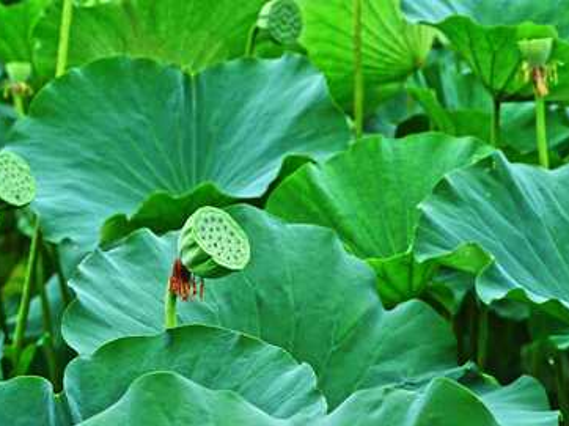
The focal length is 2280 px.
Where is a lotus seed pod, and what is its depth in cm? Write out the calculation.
Pixel: (212, 244)
Edges: (184, 224), (244, 268)
Size in the image = sqrt((244 - 184)^2 + (268 - 224)^2) = 74 px
Physical size ≈ 8.2 cm
Distance from the camera = focal length * physical size / size in the image = 2280 * 8.2 / 74 = 252.6 cm
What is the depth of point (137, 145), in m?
3.31
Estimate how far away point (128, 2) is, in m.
3.47
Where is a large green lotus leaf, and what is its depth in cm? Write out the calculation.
Pixel: (267, 304)
Edges: (76, 275), (453, 338)
Size in the image = sqrt((453 - 76)^2 + (338 - 275)^2) = 382 px
Physical size ≈ 47.2 cm
Distance from the camera = focal length * physical size / size in the image = 2280 * 47.2 / 382 = 281.7 cm
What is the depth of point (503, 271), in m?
2.80
